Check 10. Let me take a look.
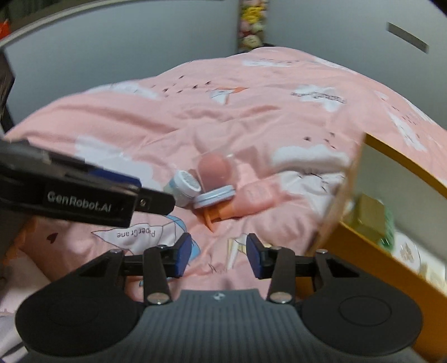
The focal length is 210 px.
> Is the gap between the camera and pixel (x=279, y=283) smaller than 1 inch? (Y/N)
N
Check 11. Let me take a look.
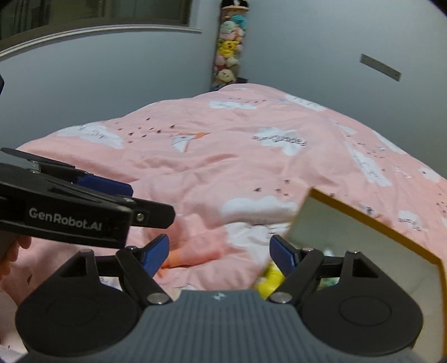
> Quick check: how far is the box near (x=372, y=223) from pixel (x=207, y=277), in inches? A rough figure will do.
about 10 inches
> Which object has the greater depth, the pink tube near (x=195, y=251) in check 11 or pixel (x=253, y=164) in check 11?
pixel (x=253, y=164) in check 11
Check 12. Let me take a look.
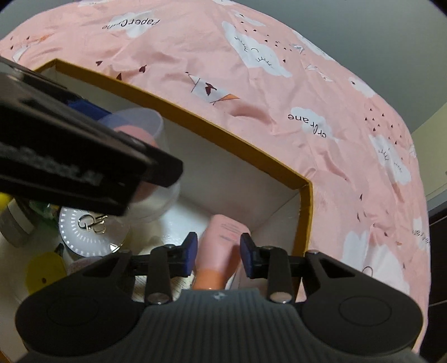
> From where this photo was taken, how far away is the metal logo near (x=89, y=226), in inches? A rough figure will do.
about 6 inches
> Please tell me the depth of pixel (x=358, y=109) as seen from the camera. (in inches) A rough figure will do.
about 23 inches
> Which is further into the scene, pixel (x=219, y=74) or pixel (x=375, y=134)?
pixel (x=375, y=134)
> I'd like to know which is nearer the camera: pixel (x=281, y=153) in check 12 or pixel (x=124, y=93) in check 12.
pixel (x=124, y=93) in check 12
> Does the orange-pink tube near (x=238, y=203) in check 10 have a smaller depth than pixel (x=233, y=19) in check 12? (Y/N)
Y
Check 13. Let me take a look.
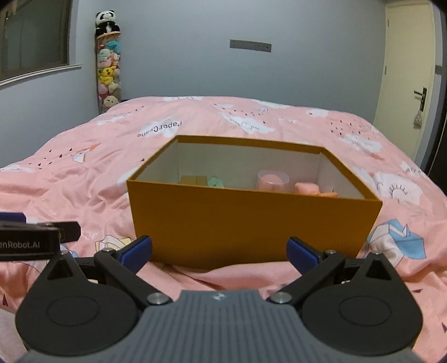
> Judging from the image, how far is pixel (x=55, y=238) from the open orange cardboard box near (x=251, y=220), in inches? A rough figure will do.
about 7 inches
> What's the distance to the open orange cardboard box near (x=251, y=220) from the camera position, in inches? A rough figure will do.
about 8 inches
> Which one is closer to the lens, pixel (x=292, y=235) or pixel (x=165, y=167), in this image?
pixel (x=292, y=235)
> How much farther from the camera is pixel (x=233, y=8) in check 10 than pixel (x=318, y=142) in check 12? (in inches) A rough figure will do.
43 inches
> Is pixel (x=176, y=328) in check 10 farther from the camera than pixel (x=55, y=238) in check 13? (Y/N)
N
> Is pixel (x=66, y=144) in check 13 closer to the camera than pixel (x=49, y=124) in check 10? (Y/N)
N
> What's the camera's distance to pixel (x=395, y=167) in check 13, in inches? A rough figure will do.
about 24 inches
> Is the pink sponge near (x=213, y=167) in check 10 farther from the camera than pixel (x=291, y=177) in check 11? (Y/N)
N
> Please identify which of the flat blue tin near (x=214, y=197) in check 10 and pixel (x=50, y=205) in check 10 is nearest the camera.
pixel (x=50, y=205) in check 10
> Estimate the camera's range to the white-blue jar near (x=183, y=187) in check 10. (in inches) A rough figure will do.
about 10 inches
